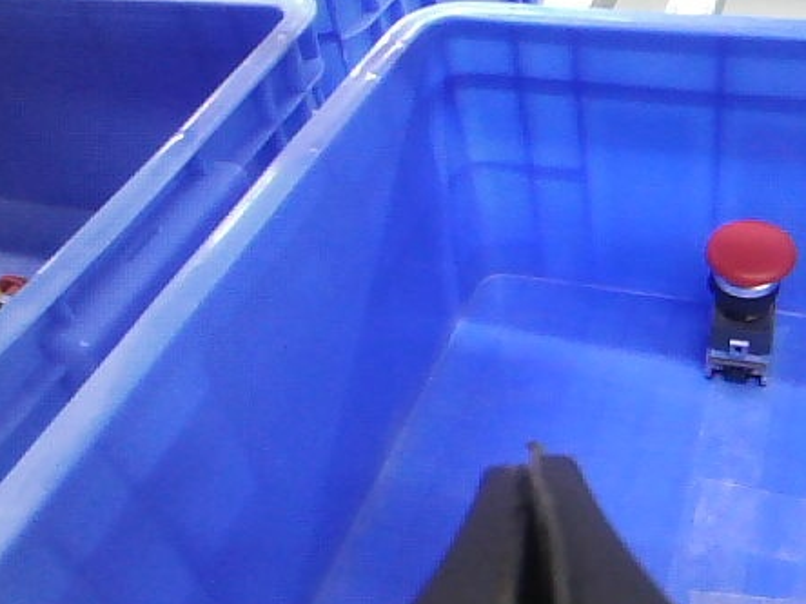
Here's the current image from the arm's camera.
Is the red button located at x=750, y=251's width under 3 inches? yes
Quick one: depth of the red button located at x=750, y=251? I'd say 14.5 inches.
